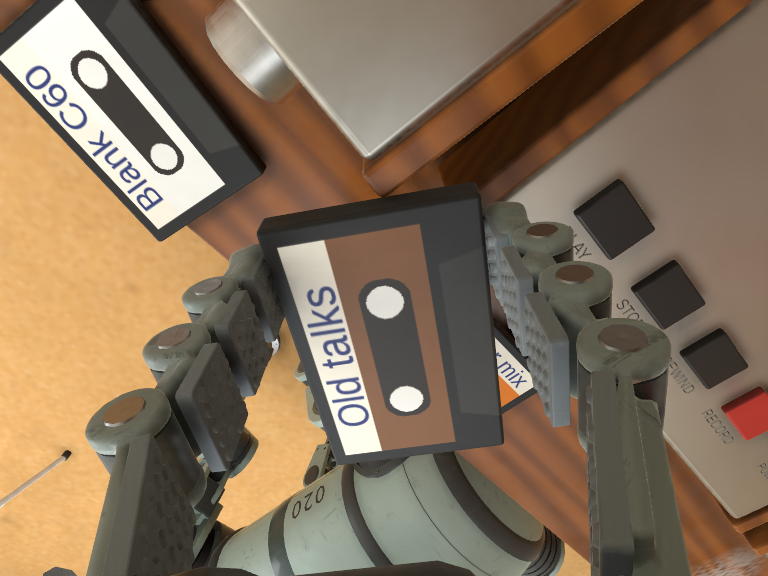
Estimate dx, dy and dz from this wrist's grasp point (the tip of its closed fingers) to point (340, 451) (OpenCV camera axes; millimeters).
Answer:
(-15, 63, 42)

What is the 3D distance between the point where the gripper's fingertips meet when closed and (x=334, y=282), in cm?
1.4

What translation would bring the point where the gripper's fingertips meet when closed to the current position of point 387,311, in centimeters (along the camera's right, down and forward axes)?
(0.2, 0.9, 0.9)

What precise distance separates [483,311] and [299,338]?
5.8 cm

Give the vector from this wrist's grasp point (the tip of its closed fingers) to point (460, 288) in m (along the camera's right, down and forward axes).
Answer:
(0.024, 0.002, 0.005)

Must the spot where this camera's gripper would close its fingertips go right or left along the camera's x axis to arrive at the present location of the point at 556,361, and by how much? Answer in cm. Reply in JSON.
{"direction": "right", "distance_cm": 3.3}

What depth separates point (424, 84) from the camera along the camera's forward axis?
0.437 ft

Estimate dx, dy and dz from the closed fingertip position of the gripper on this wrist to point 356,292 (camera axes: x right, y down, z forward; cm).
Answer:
(-0.7, 0.3, 0.6)

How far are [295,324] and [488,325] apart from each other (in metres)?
0.060

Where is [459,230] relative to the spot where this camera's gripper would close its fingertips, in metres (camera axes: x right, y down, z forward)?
(0.022, -0.014, -0.005)

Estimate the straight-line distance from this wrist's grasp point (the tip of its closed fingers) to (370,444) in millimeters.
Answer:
72

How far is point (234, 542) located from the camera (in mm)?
724

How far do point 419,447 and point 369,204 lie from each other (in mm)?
95

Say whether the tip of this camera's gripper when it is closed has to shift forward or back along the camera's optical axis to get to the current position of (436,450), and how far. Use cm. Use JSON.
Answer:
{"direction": "forward", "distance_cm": 4.2}

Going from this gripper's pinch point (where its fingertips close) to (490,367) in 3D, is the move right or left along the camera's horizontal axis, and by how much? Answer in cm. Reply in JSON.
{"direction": "right", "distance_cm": 3.7}

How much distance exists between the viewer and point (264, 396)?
1308 millimetres

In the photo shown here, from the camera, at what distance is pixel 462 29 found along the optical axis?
0.127 m

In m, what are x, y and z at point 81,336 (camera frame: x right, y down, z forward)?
(-0.703, 0.113, 1.201)

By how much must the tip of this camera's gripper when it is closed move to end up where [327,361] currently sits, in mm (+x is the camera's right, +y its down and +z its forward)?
(-17, 26, 20)

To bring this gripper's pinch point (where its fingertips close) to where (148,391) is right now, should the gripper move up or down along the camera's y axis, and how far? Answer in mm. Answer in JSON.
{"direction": "down", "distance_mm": 22}
